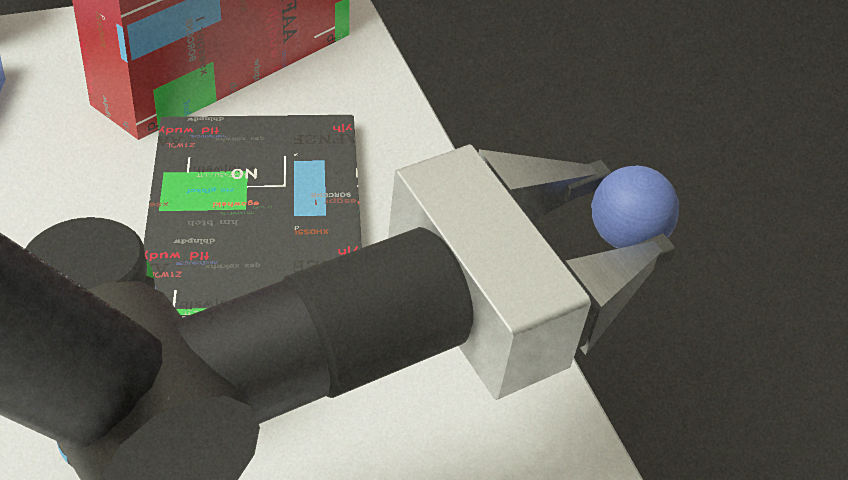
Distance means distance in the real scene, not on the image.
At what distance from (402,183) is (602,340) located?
4.749 feet

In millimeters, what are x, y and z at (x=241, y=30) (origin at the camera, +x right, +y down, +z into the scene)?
(-133, -152, 893)

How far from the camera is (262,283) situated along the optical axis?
74.7cm

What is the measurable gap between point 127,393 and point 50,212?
412 mm

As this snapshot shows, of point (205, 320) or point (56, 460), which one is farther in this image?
point (56, 460)

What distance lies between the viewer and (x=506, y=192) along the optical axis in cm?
53.1

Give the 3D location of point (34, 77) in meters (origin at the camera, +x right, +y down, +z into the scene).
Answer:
(-0.293, -0.122, 0.925)

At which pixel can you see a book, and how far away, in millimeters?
[248,203], 803 millimeters

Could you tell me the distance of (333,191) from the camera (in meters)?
0.816

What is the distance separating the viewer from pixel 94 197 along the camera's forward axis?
2.701 ft

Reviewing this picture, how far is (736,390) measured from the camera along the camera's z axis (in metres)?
1.871

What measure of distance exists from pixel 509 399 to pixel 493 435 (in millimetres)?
29

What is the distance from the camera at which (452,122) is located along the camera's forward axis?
236.0 centimetres

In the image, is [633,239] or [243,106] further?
[243,106]

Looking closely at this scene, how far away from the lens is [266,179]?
822 millimetres

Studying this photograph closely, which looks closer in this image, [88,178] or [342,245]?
[342,245]

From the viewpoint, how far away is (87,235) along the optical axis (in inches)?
23.30

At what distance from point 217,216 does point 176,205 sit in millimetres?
29
